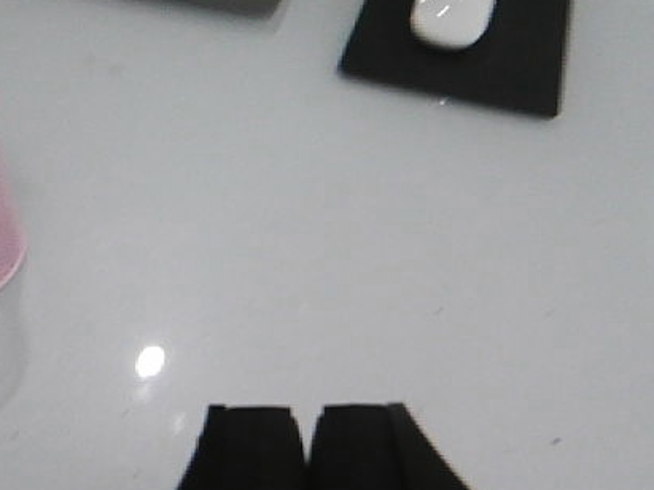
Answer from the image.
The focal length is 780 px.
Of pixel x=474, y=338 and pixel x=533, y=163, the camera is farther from pixel x=533, y=163.
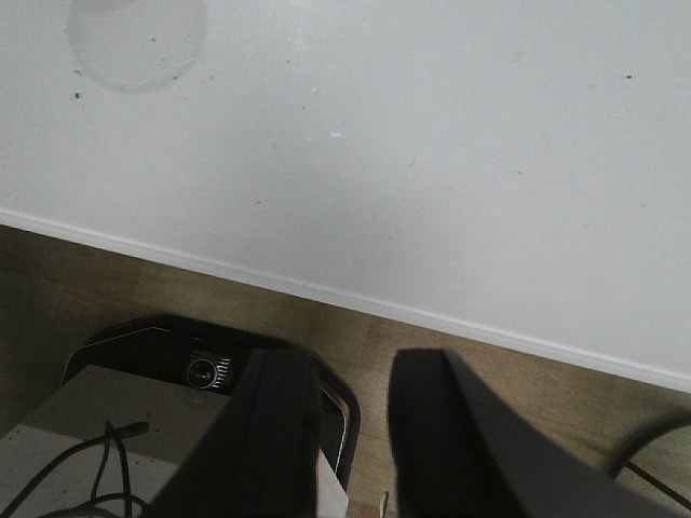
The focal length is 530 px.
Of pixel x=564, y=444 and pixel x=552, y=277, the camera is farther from pixel x=564, y=444.
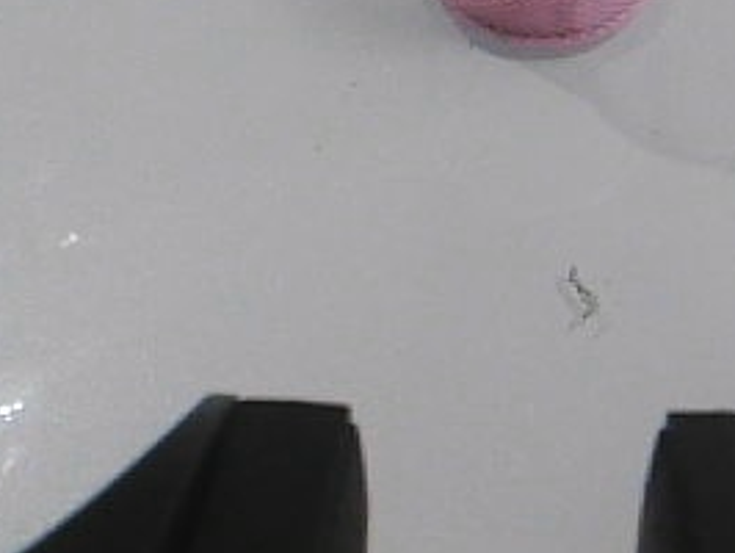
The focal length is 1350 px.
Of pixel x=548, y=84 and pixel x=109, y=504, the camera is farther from pixel x=548, y=84.
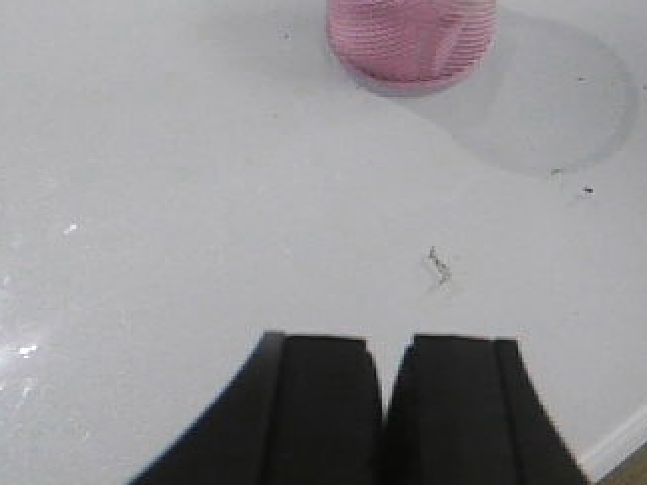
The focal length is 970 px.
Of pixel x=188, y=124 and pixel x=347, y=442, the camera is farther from pixel x=188, y=124.
